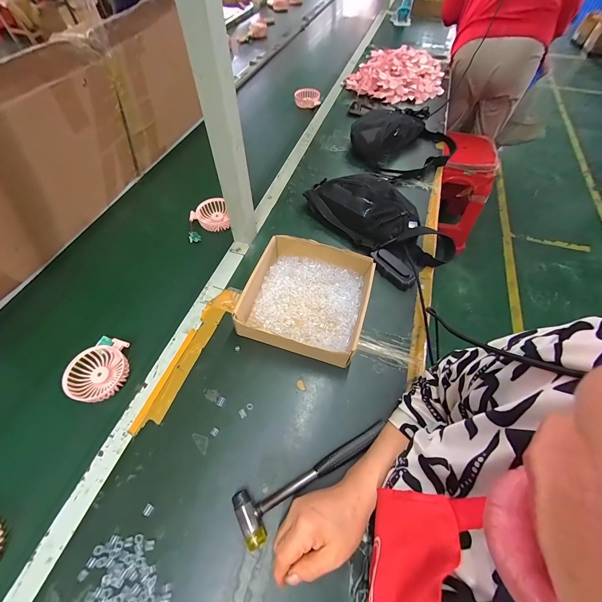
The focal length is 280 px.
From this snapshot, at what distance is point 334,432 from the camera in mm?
436

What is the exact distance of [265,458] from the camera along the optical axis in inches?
16.11

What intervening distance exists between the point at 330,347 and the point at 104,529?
1.262 ft

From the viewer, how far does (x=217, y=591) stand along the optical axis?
0.33 meters

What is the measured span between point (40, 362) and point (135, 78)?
0.65 meters

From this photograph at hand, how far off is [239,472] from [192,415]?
0.11 meters

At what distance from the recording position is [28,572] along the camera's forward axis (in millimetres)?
336

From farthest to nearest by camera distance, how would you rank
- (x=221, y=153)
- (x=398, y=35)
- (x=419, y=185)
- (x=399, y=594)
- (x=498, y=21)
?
(x=398, y=35) → (x=498, y=21) → (x=419, y=185) → (x=221, y=153) → (x=399, y=594)

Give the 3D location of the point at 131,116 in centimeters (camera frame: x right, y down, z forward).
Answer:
(-38.0, -41.3, 63.4)

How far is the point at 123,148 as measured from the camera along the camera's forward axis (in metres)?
0.65

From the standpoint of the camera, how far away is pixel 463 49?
1070 mm

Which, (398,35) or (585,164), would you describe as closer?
(398,35)

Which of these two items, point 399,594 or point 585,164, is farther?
point 585,164

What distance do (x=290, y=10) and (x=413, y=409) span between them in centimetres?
202.0

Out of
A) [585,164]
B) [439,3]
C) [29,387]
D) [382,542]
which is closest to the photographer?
[382,542]

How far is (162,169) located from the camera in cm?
77.1

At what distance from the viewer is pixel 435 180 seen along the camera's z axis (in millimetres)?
787

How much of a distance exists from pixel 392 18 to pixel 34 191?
1759 mm

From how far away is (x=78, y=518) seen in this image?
1.210 ft

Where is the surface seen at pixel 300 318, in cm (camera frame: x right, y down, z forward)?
(0.0, 3.2, 52.3)

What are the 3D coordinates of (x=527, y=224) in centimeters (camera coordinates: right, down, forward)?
(132.2, -44.4, 165.1)

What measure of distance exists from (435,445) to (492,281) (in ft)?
5.08
